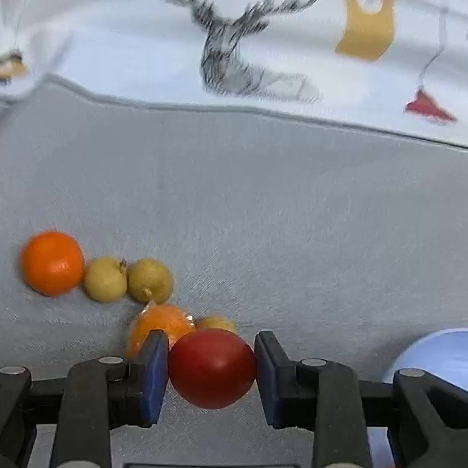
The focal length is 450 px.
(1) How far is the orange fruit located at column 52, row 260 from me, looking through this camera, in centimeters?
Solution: 25.2 cm
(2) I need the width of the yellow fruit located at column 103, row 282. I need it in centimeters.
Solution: 2.6 cm
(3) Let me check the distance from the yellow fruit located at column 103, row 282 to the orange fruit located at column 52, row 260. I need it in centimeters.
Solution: 3.3 cm
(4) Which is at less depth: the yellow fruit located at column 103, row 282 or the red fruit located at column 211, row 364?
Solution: the red fruit
